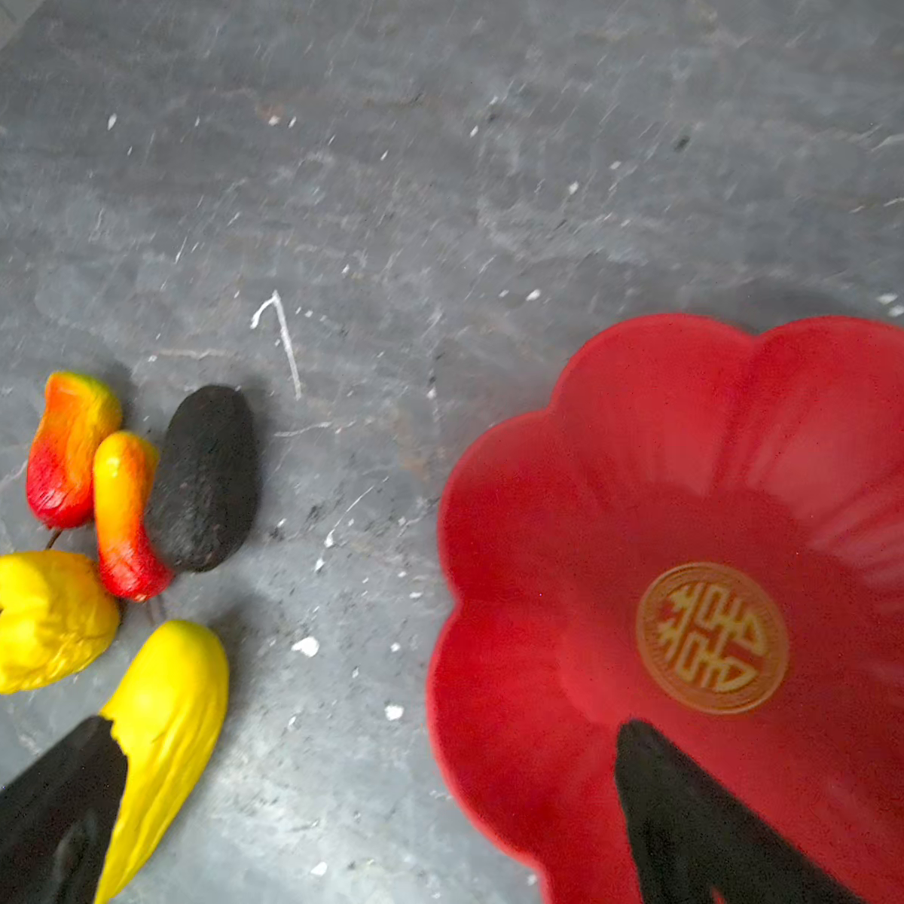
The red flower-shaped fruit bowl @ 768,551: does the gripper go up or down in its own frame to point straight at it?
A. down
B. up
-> A
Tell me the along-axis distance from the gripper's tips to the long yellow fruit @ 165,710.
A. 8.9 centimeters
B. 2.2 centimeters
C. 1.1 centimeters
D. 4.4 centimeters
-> A
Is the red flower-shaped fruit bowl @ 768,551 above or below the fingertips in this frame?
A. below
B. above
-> B
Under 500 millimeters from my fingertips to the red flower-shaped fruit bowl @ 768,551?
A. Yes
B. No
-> A
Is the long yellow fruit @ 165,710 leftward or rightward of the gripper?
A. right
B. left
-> B
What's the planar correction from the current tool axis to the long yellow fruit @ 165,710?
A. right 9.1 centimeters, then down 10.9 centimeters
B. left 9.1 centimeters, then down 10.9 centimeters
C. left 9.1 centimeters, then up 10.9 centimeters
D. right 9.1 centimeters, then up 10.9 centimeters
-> B
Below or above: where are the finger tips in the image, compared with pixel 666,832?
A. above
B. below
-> A
